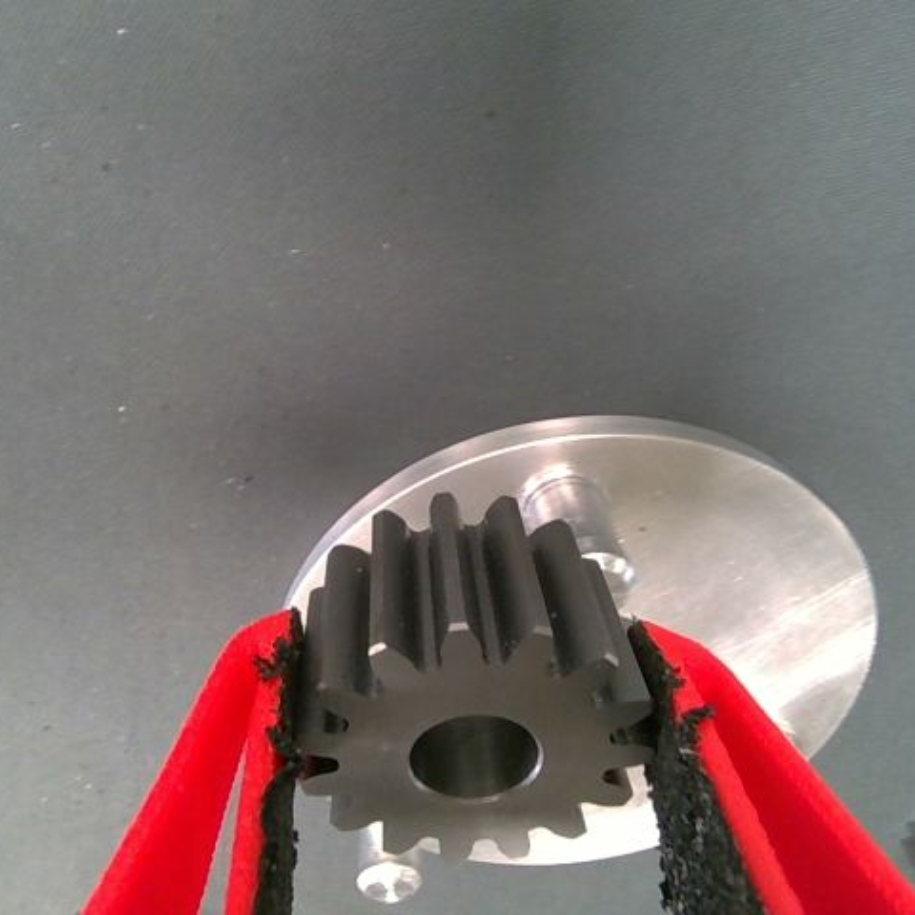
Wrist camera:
Question: Depth of the small silvery planetary gear at (473, 700) from the viewer?
Answer: The small silvery planetary gear at (473, 700) has a depth from the camera of 0.080 m.

Question: For a two-finger grasp, how wide is the small silvery planetary gear at (473, 700)?
Answer: The span of the small silvery planetary gear at (473, 700) from edge to edge is 0.038 m.

